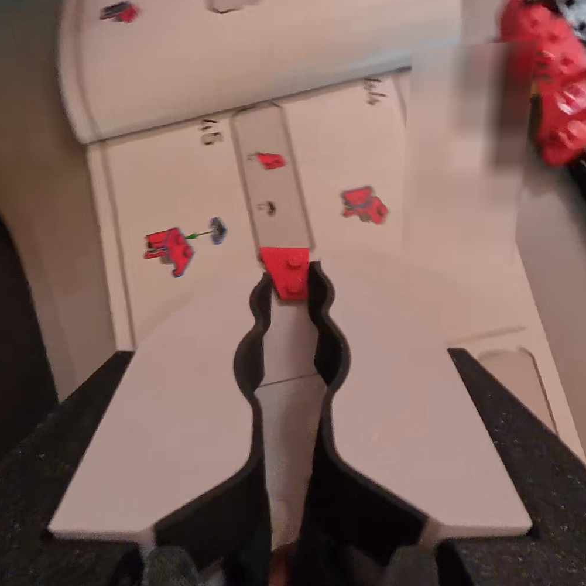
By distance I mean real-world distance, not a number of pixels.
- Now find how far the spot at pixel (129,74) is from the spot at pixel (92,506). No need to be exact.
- 14 cm
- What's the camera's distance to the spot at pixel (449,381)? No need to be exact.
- 9 cm
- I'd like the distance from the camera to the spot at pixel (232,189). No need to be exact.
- 16 cm
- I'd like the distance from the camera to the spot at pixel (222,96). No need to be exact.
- 16 cm
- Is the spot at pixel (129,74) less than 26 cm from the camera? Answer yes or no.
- yes
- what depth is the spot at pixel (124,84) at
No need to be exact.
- 15 cm
